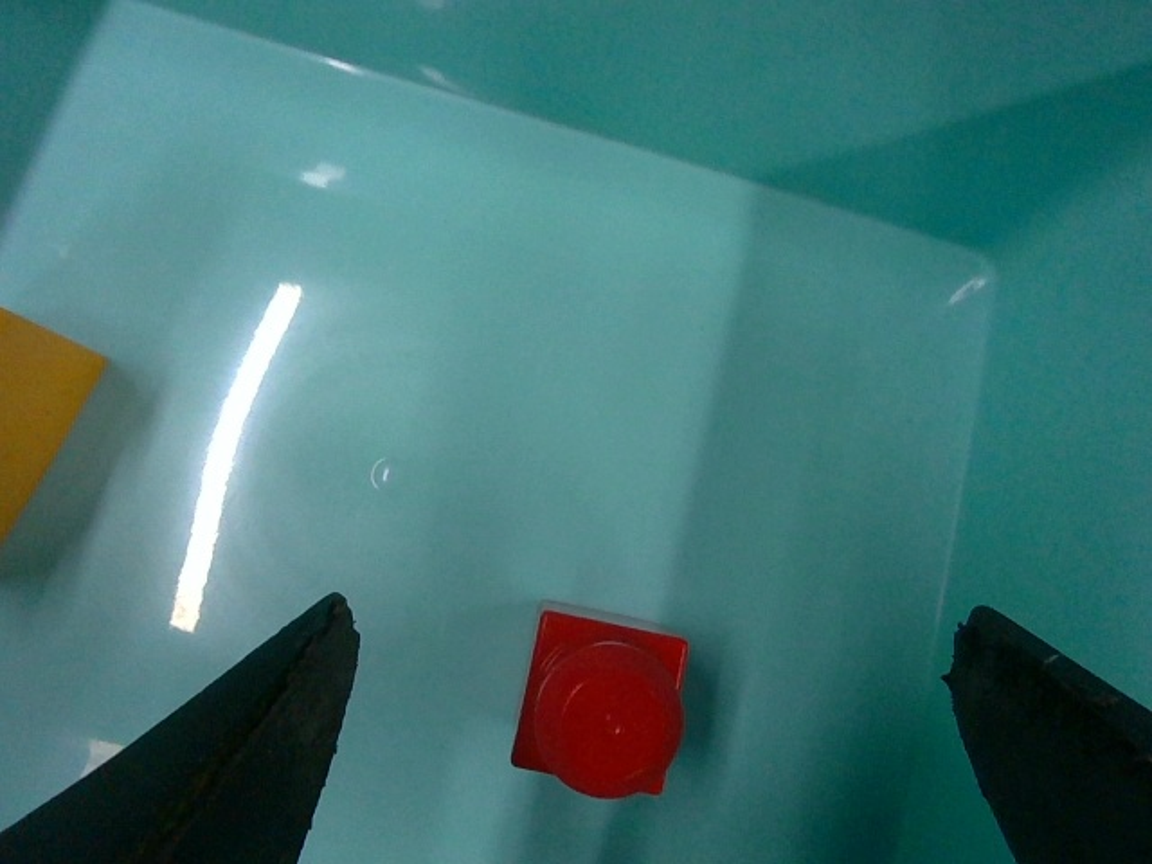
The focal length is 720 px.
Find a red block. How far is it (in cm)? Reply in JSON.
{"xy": [602, 715], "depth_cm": 12.3}
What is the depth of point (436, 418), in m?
0.192
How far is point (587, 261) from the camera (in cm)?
19.9
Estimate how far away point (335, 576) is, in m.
0.185
